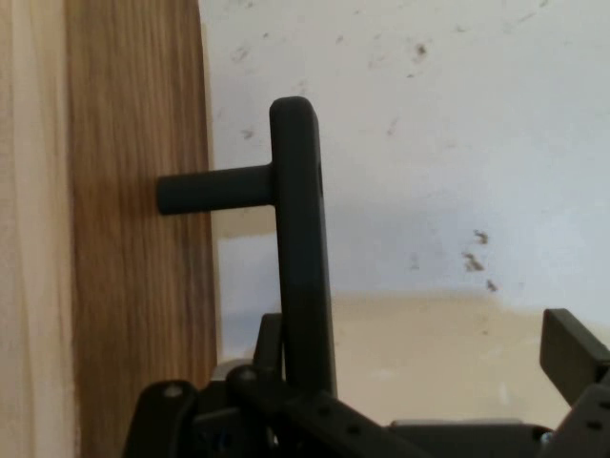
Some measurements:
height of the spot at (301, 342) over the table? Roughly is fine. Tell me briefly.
Its height is 86 millimetres.
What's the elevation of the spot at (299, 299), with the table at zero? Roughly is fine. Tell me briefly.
It's 85 millimetres up.
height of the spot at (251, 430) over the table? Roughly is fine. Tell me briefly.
Its height is 128 millimetres.
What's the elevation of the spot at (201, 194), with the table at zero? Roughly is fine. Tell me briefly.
It's 71 millimetres up.
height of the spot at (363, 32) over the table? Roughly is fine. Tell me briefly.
It's 0 millimetres up.
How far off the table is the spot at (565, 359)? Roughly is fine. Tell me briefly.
Its height is 82 millimetres.
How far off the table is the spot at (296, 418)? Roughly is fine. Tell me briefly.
Its height is 142 millimetres.
